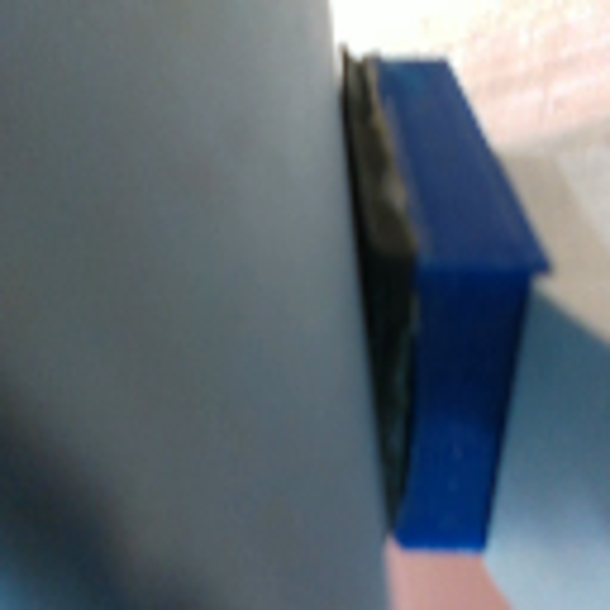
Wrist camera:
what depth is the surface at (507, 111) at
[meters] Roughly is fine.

About 0.18 meters.

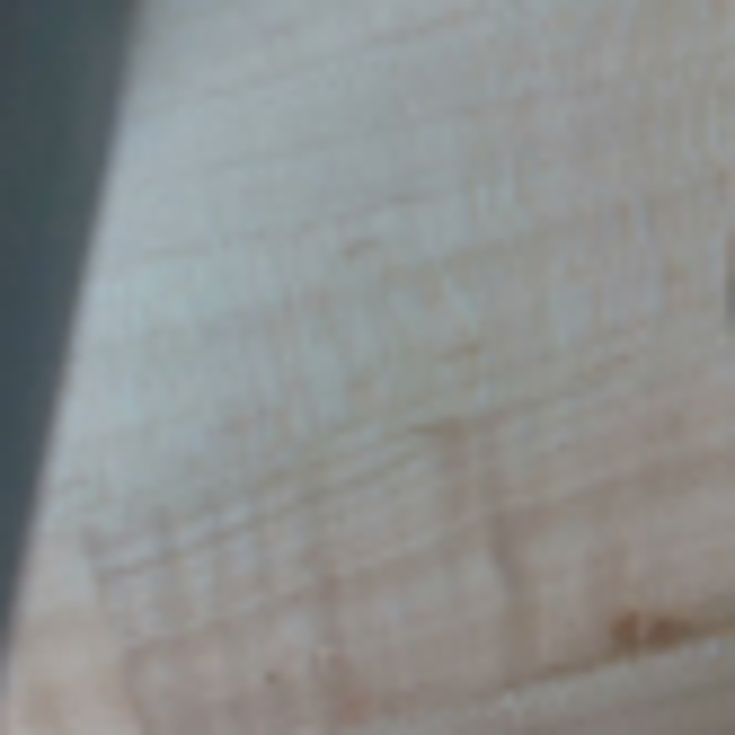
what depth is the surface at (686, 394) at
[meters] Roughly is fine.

About 0.12 meters.

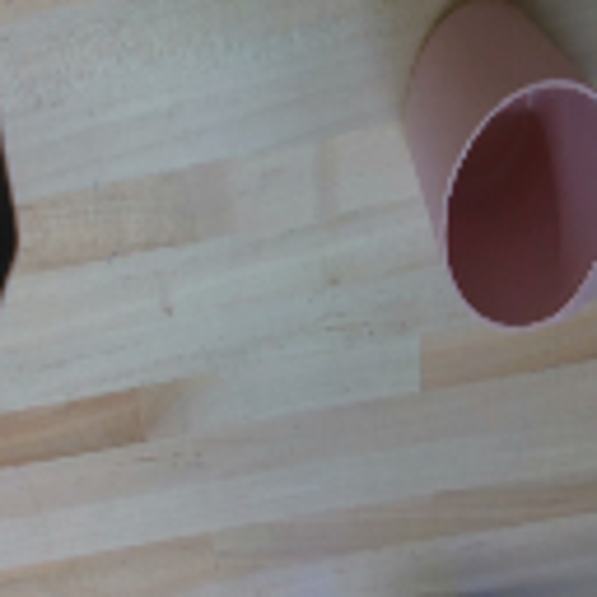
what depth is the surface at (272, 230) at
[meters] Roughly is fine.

About 0.33 meters.

